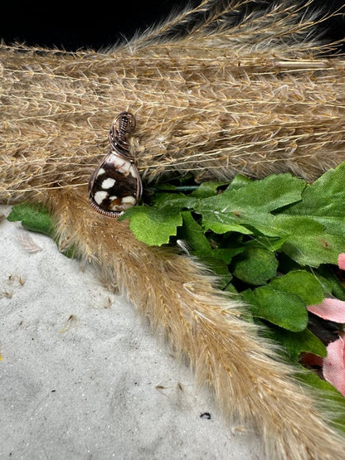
Operator: Please tell me the depth of the green leaf at (250, 205) as seen from the camera.
Robot: From the look of it, the green leaf at (250, 205) is 0.325 m from the camera.
Operator: Please tell me the depth of the wire wrapped pendant at (116, 172) as seen from the camera.
Robot: From the look of it, the wire wrapped pendant at (116, 172) is 0.332 m from the camera.
Operator: Please tell me the depth of the copper wire bail at (122, 132) as seen from the camera.
Robot: From the look of it, the copper wire bail at (122, 132) is 0.332 m from the camera.
